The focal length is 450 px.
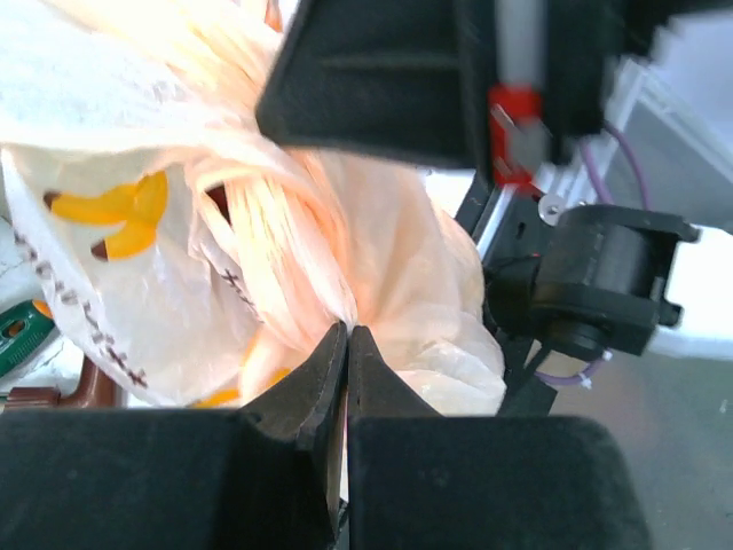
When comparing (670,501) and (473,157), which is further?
(670,501)

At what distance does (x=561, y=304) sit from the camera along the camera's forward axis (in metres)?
0.25

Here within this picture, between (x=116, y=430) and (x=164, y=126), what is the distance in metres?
0.11

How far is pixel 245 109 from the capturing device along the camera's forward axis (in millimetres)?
136

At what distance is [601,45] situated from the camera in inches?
2.54

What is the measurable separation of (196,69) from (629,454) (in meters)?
0.46

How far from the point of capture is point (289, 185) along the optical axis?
5.46 inches

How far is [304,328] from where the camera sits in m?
0.15

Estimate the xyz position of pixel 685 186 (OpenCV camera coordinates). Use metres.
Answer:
(0.331, -0.099, 0.465)

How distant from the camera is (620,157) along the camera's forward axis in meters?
0.44

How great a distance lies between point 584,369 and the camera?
1.298 feet

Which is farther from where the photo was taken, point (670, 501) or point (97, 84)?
point (670, 501)

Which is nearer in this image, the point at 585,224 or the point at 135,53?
the point at 135,53

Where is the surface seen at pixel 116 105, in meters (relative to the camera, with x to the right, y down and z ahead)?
(-0.070, -0.048, 0.122)

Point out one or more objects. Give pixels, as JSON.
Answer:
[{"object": "film", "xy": [347, 329]}, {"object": "bag", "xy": [378, 242]}]

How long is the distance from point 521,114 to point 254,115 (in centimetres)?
8.9

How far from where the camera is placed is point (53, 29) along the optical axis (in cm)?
12.4

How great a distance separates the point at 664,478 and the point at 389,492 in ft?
1.69
